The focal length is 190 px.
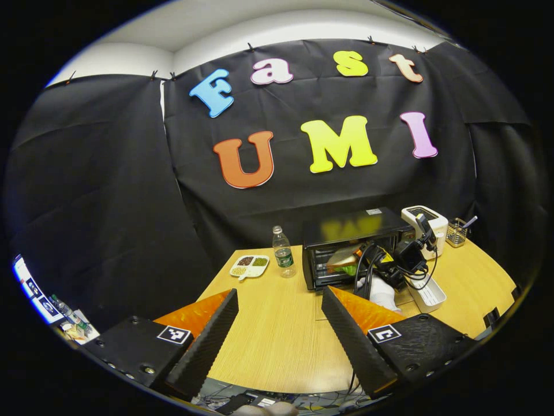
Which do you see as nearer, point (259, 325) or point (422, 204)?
point (259, 325)

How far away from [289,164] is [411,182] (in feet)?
2.02

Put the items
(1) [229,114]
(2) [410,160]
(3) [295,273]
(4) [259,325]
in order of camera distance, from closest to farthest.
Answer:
1. (4) [259,325]
2. (3) [295,273]
3. (2) [410,160]
4. (1) [229,114]

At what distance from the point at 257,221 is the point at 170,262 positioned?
1.640 feet

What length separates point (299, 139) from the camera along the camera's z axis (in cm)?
80.1

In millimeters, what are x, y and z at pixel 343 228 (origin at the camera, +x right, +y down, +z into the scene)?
(189, 66, 495)

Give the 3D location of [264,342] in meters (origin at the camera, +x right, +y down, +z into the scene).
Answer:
(-0.034, 0.372, 0.336)

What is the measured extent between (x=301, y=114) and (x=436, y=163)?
0.76 metres

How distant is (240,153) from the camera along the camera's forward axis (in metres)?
0.84

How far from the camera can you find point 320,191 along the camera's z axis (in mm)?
820

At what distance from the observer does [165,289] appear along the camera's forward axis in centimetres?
69.4

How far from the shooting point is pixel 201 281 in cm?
90.0

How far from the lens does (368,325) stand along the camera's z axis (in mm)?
74

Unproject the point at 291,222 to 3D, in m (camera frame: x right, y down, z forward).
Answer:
(0.067, 0.079, 0.866)

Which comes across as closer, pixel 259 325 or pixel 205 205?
pixel 259 325

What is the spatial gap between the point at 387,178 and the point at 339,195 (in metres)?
0.26

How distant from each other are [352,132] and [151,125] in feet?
3.23

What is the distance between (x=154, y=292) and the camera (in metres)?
0.64

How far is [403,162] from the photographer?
2.324 feet

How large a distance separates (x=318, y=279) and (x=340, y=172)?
545 millimetres

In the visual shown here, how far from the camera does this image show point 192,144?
0.82 m

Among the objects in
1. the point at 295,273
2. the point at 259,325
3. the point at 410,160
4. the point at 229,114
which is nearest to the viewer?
the point at 259,325

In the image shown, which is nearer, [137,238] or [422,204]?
[137,238]
